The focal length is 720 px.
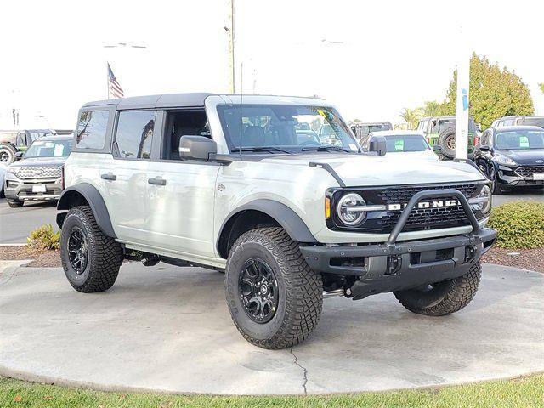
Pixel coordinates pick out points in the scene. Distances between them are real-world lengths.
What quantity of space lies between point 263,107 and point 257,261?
5.53 feet

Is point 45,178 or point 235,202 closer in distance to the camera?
point 235,202

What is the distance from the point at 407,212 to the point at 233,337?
70.7 inches

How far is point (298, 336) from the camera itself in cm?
513

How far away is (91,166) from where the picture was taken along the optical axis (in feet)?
24.2

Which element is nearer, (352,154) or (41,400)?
(41,400)

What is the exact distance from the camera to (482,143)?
19344mm

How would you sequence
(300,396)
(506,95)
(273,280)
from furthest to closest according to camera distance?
1. (506,95)
2. (273,280)
3. (300,396)

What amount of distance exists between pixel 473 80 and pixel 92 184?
47.4 meters

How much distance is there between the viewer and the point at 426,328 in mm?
5980

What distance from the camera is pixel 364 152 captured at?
22.3 feet

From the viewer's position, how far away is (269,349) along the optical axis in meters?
5.34

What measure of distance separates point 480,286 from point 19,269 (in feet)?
17.9

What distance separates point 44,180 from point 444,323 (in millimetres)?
12981

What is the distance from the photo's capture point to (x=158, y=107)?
6660 millimetres

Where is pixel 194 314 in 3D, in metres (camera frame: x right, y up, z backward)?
(-0.70, -0.99, -6.47)

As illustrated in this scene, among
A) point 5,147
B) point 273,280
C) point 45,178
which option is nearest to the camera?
point 273,280

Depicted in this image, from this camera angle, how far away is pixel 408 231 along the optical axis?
5.11 meters

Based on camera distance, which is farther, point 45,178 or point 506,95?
point 506,95

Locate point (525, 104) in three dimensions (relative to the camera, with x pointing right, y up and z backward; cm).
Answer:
(1819, 710, -5150)

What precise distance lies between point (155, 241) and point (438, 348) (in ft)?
8.77

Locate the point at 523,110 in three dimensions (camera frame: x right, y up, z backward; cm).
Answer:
(1794, 671, -5131)

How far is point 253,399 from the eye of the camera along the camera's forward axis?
171 inches
